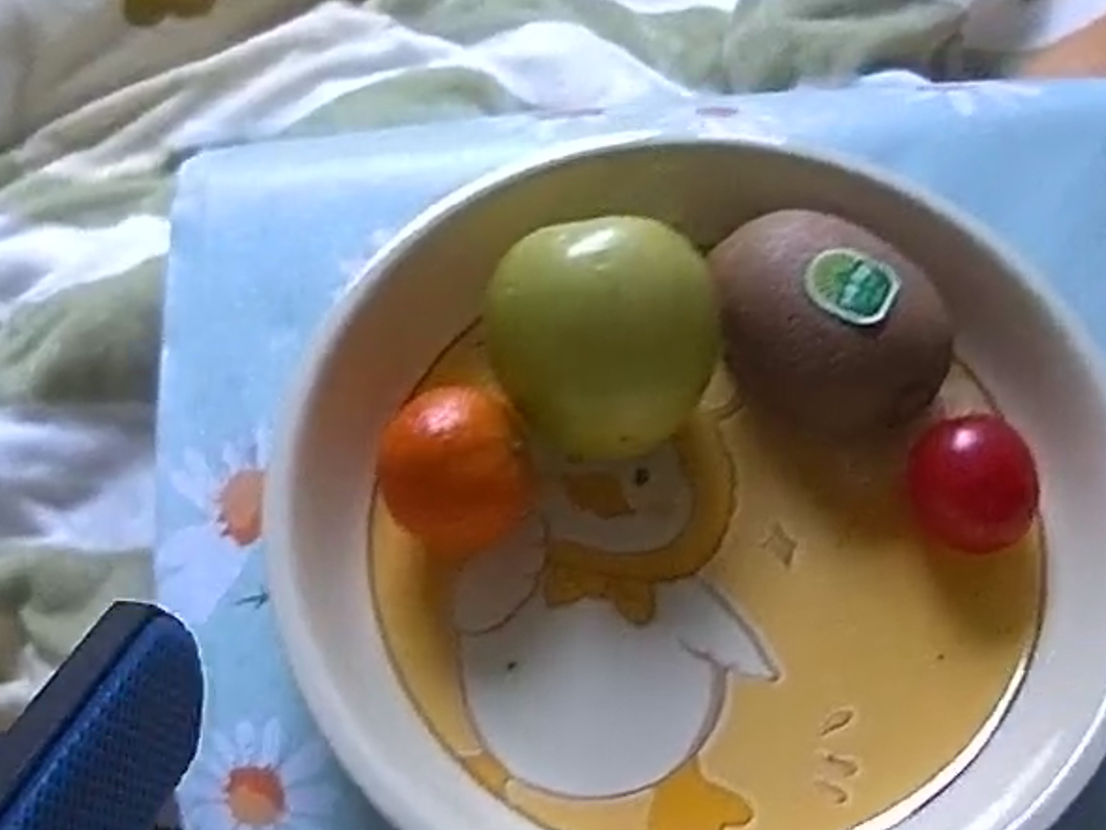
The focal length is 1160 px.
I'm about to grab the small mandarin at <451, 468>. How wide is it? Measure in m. 0.03 m
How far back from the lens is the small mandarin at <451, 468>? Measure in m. 0.24 m
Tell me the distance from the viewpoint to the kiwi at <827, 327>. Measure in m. 0.27 m
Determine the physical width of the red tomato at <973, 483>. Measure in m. 0.03 m
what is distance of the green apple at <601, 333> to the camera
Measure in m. 0.25 m
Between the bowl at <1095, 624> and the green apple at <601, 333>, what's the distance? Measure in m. 0.13 m
